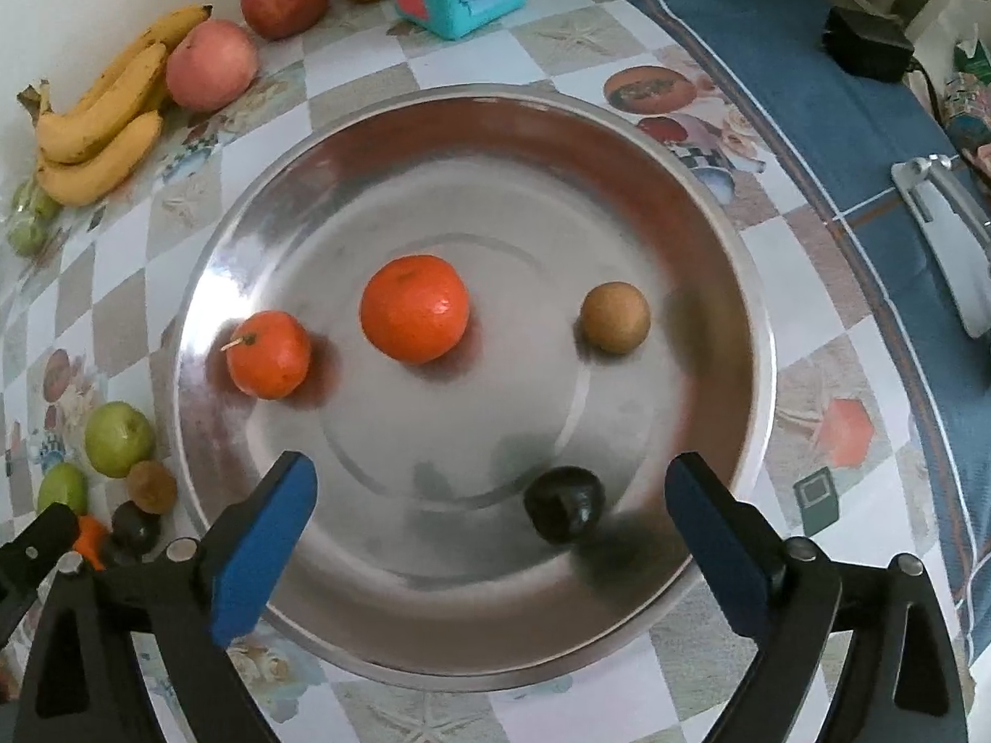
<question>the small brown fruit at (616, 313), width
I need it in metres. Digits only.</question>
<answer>0.025</answer>
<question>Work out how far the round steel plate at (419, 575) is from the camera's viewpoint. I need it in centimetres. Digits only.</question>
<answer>14.6</answer>
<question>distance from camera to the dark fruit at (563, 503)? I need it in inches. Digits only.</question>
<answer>5.1</answer>
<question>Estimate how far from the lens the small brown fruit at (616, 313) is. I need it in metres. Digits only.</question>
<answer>0.145</answer>
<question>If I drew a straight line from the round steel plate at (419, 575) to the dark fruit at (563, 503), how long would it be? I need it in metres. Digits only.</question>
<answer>0.063</answer>
